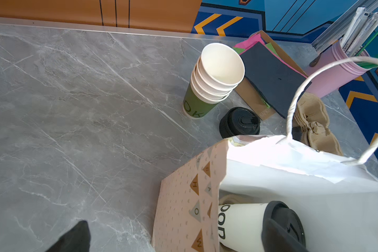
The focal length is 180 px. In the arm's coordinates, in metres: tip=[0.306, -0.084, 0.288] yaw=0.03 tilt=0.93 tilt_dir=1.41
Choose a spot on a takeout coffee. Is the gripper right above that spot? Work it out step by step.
Takeout coffee: pixel (241, 228)
Spot straight below the gripper: (138, 222)
Error right in the image ≈ 0.148 m
Error up in the image ≈ -0.009 m
Image right, in the arm's axes = (cos(yaw), sin(yaw)) = (cos(0.03), sin(0.03)) = (1.000, 0.030)
Image up, in the arm's axes = (-sin(yaw), cos(yaw)) = (-0.030, 1.000)
Move = error right · image right + error up · image up = 0.148 · (1.000, 0.030) + (-0.009) · (-0.030, 1.000) = (0.148, -0.005) m
Goal = tip + move = (0.306, -0.084) + (0.148, -0.005) = (0.454, -0.089) m
Length of the move = √(0.148² + (-0.005)²) = 0.148 m
Lined up (within 0.02 m)? 0.148 ≥ 0.02, so no
